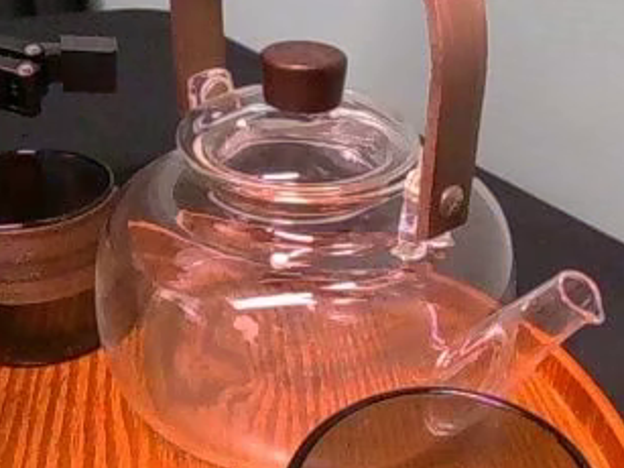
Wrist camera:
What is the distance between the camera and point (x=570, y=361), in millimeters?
284 mm.
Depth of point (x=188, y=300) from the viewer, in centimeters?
23.8 cm.
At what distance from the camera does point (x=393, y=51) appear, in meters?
0.551 m.
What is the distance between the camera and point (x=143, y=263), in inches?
9.8 in.
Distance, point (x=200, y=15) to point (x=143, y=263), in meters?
0.092 m.
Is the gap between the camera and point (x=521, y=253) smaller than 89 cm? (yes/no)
Yes.
